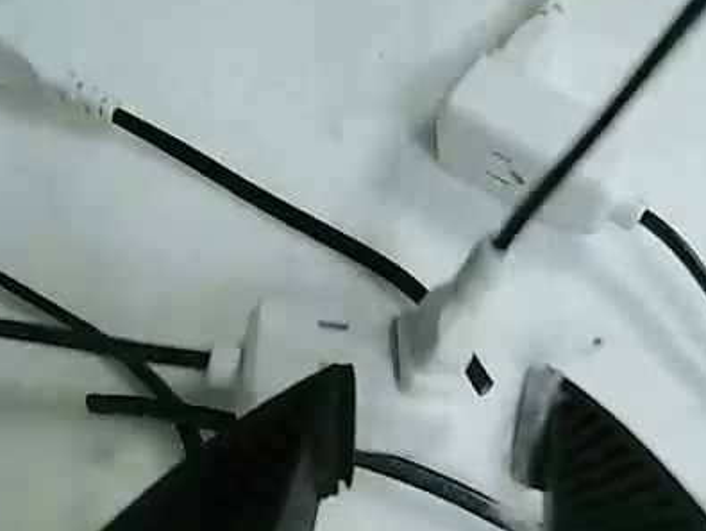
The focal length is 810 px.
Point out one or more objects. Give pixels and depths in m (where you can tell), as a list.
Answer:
- white two-prong plug [433,337]
- outlet socket [517,149]: 0.199 m

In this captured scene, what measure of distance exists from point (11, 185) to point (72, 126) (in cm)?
2.3

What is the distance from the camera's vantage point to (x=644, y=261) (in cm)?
21.5

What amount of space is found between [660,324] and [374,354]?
79 mm

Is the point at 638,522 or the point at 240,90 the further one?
the point at 240,90

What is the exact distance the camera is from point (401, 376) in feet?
0.611

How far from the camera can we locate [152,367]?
21.1 centimetres

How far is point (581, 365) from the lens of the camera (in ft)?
0.677

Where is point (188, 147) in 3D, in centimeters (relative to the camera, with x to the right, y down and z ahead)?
(-4.6, -3.3, 22.9)

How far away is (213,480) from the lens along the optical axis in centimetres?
10.6

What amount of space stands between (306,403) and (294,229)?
105 mm

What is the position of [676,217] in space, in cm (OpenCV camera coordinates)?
(8.9, -1.3, 22.0)

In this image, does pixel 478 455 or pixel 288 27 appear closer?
pixel 478 455

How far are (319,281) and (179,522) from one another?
0.407ft

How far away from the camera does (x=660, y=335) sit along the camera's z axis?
0.684 feet

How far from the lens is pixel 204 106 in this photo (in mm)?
237

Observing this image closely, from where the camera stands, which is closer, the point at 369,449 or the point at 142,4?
the point at 369,449

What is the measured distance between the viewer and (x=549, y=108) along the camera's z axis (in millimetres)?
200
